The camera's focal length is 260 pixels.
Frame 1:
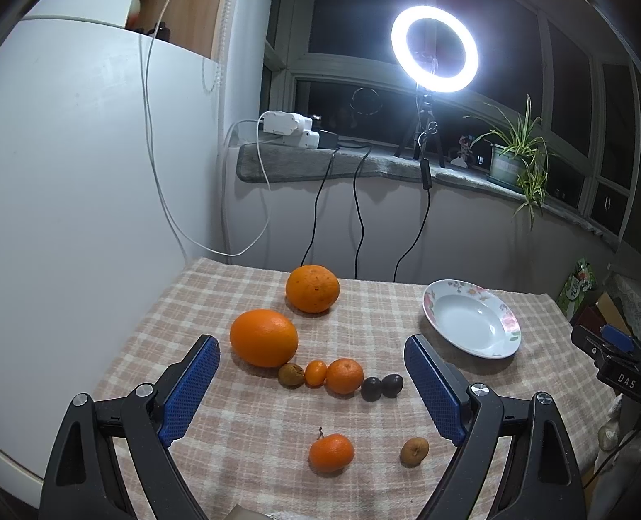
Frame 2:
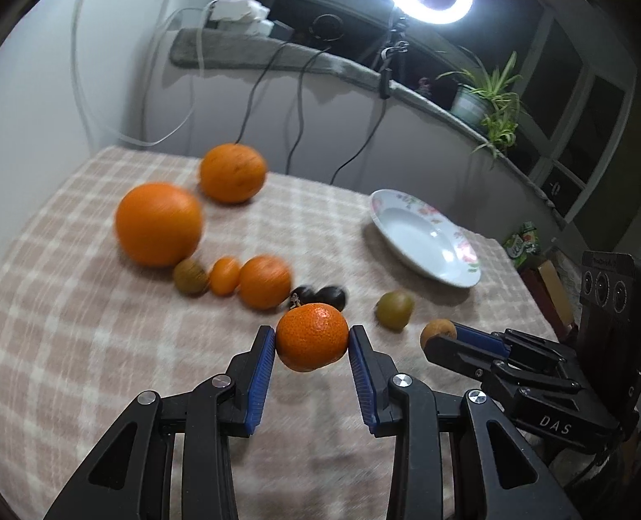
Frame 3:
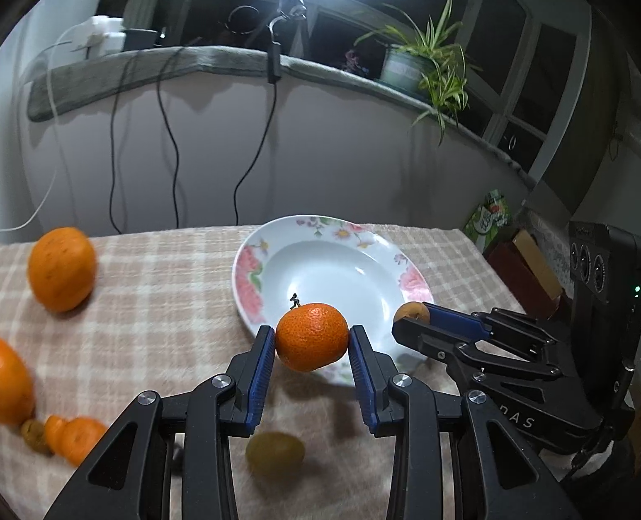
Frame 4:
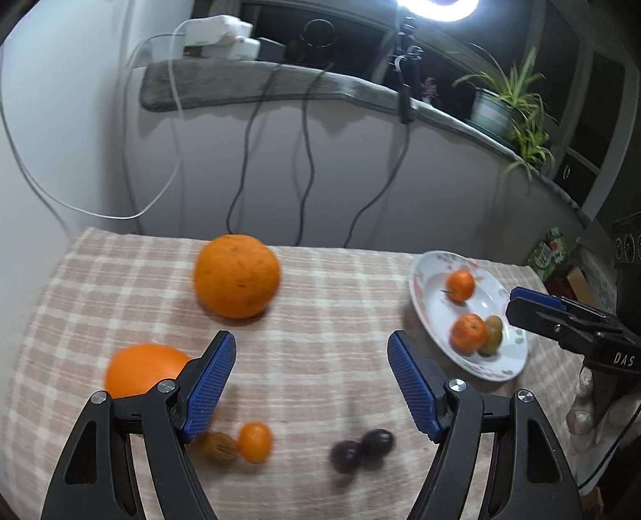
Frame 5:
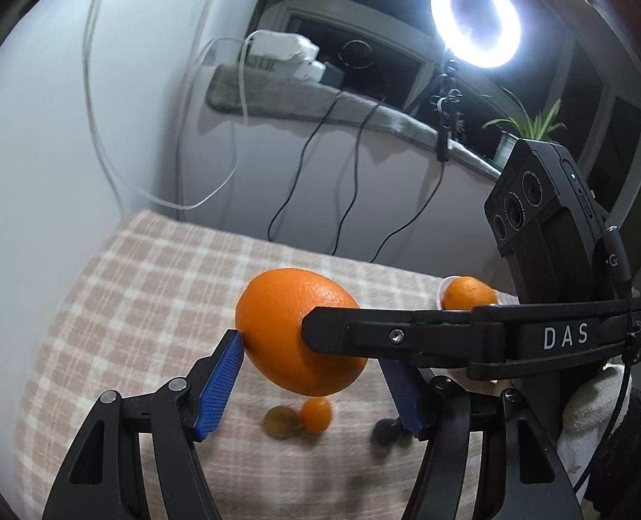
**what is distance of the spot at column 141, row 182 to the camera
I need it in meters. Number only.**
0.281

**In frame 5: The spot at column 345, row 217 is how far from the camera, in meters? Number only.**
0.504

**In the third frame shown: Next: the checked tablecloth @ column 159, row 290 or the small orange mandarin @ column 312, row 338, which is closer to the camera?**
small orange mandarin

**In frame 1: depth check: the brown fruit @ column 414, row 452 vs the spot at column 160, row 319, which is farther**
spot at column 160, row 319

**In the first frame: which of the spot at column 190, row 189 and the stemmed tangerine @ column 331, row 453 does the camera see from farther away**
spot at column 190, row 189

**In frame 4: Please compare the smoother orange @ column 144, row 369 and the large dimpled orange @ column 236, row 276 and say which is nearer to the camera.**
smoother orange

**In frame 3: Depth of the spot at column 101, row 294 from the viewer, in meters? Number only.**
0.153

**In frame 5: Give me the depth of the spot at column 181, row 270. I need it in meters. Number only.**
0.230

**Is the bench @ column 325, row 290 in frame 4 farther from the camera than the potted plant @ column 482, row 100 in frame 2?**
no

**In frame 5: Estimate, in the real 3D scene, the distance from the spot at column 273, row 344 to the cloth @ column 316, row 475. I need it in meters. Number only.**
0.119

